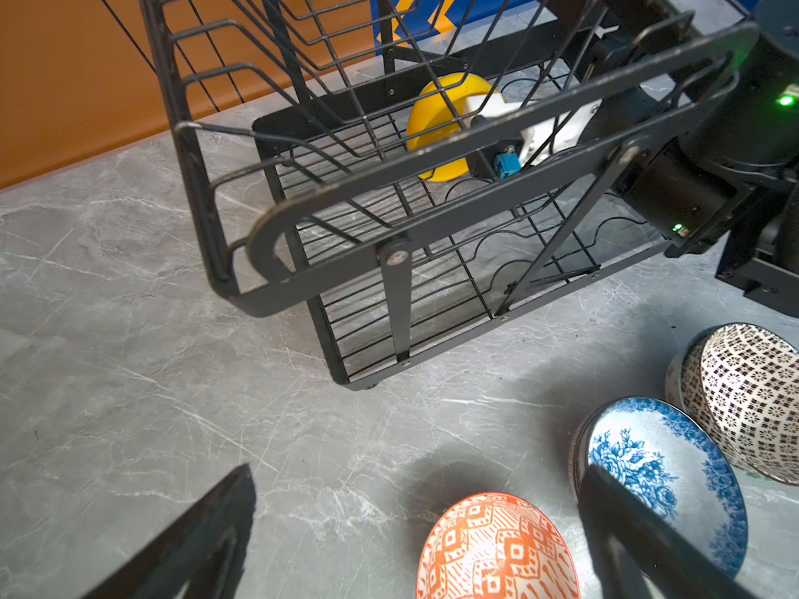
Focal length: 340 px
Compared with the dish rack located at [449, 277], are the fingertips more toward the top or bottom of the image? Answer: The fingertips are nearer the bottom of the image than the dish rack located at [449, 277].
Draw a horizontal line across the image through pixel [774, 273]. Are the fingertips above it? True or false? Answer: False.
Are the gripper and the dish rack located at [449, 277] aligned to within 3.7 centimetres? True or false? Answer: false
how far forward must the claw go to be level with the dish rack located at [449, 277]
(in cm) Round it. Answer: 28 centimetres from the fingertips.
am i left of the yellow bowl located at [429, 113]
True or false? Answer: true
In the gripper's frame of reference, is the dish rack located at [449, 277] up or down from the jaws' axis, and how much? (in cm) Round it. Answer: The TCP, moving up or down in the gripper's frame to center on the dish rack located at [449, 277], needs to go 6 centimetres down.
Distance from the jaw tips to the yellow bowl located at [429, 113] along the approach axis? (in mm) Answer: Around 287 millimetres to go.
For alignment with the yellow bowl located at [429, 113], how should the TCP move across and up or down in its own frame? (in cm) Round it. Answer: Shift 1 centimetre to the right and 9 centimetres up.
